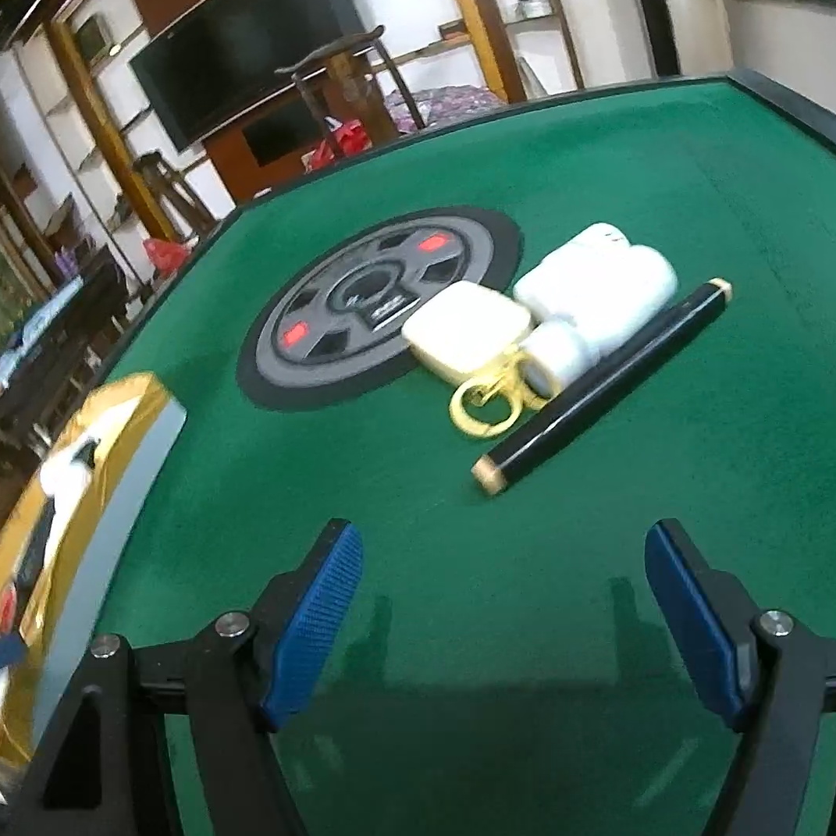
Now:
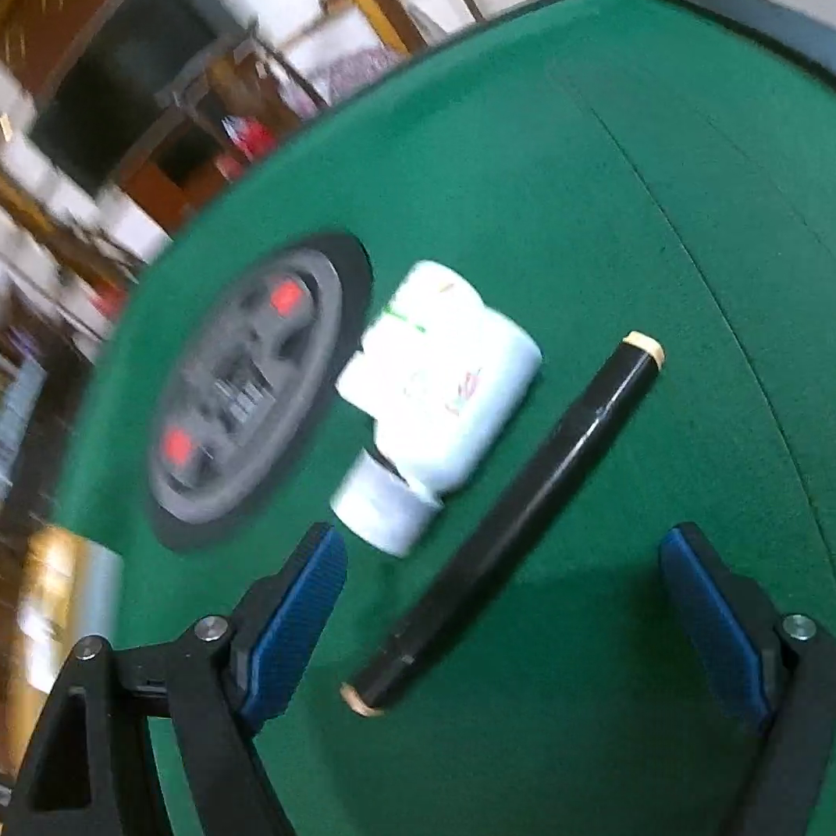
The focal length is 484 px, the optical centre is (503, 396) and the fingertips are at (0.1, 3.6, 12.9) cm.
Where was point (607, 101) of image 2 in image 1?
[719, 168]
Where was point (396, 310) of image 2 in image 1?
[580, 242]
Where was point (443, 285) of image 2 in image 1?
[613, 238]
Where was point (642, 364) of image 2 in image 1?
[716, 295]
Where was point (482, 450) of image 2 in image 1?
[636, 329]
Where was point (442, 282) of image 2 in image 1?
[612, 236]
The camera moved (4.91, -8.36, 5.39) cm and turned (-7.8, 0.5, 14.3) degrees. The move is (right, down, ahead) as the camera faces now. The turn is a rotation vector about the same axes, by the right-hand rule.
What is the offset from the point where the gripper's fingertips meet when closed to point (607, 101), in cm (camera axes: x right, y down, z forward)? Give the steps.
In image 1: (719, 168)
Lens distortion: too large to triangulate
Depth: about 24.1 cm
Right of the camera: about 6.1 cm
Down from the camera: about -17.4 cm
Offset = (right, down, depth) - fingertips = (6.1, -17.4, 24.1) - (0.1, 3.6, 12.9) = (6.0, -21.0, 11.2) cm
If I closed now, would that point be between the fingertips? no
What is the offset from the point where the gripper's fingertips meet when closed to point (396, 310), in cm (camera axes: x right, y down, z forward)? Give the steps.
In image 1: (580, 242)
Lens distortion: small
With the camera's turn undone = (580, 242) rotated by (7.8, -0.5, -14.3) degrees = (529, 152)
Shift in y = 152 - 310 = -158 px
Pixels from centre = 152 - 396 = -244 px
Depth = (focal length * move down - pixels from centre * move ahead) / shift = (484 * (-8.36) - (-244) * 5.39) / (-158) = (-4046.24 - (-1315.16)) / (-158) = -2731.08 / (-158) = 17.3 cm
Right of the camera: about -4.0 cm
Down from the camera: about -3.2 cm
Offset = (right, down, depth) - fingertips = (-4.0, -3.2, 17.3) - (0.1, 3.6, 12.9) = (-4.1, -6.8, 4.4) cm
If I closed now, would that point be between the fingertips? no
